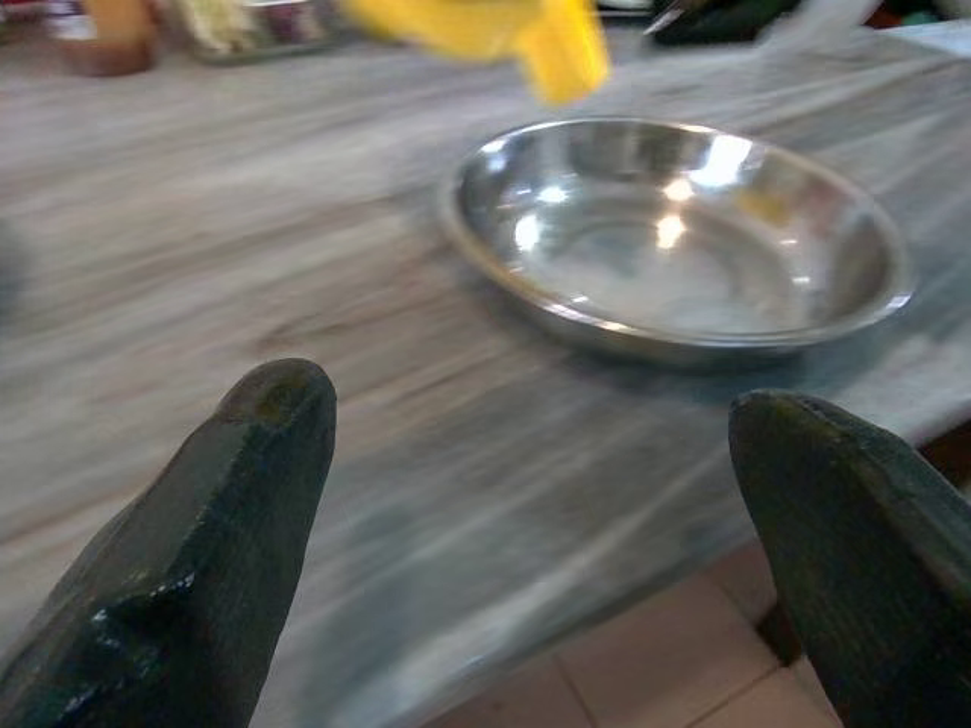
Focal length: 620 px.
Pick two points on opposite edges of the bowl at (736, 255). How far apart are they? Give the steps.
Physical size ≈ 15.4 cm
Endpoints: (441, 196), (911, 290)
Apparent size = sqrt((911 - 441)^2 + (290 - 196)^2) = 479 px
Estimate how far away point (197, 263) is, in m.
0.236
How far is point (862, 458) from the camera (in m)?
0.073
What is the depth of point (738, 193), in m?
0.261
